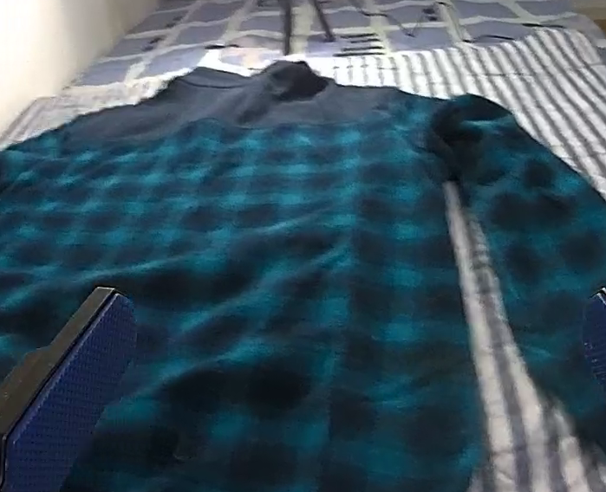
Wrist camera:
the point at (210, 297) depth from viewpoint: 16.5 in.
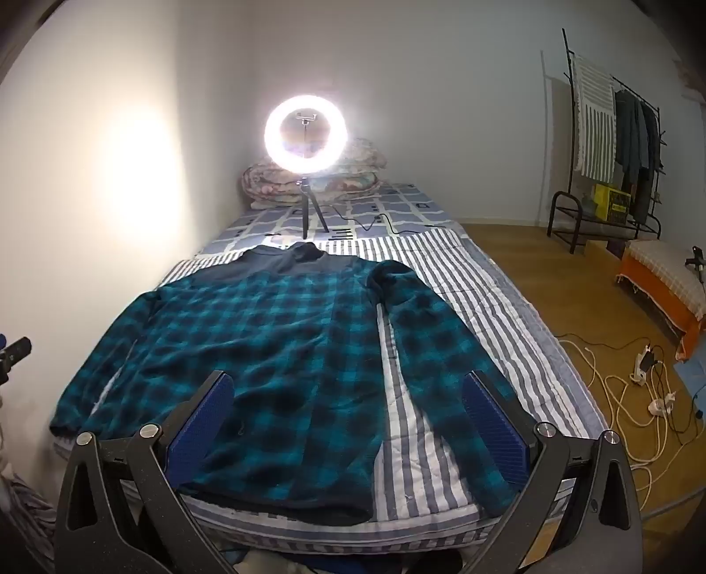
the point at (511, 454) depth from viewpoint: 2.6 in.
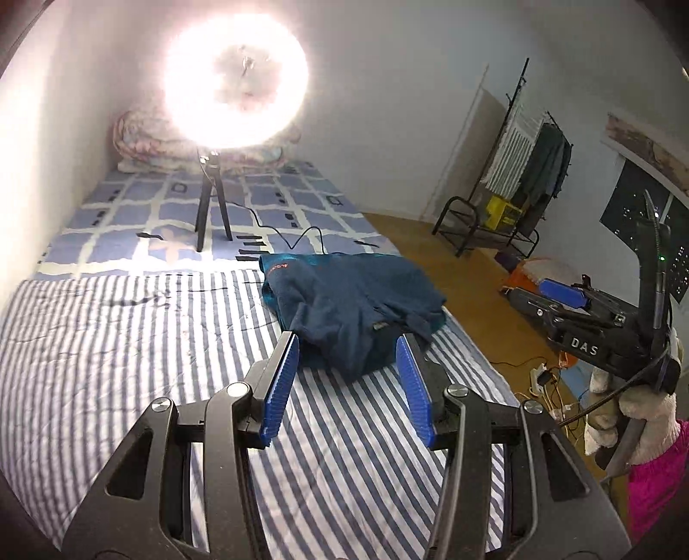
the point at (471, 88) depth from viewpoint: 61.5 in.
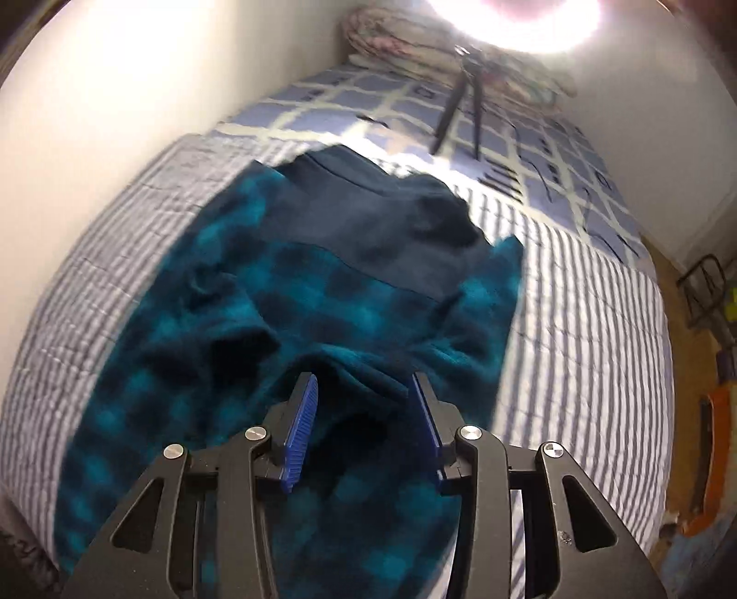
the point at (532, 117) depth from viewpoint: 26.0 in.
